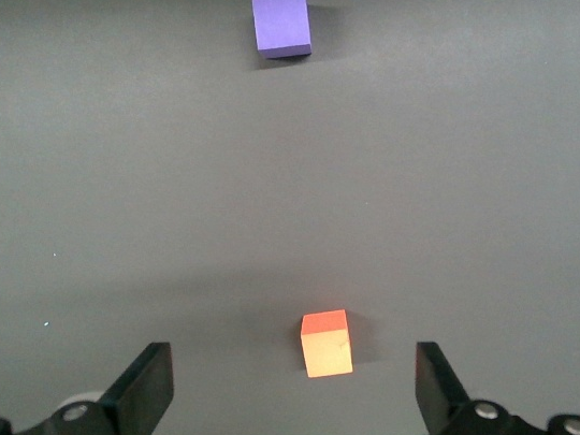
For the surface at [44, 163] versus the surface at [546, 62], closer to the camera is the surface at [546, 62].
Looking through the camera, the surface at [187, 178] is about 0.580m away.
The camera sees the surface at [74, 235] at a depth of 0.613m.
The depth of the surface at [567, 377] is 0.588m.
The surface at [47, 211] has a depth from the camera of 0.608m.
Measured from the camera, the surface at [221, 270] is 0.604m away.
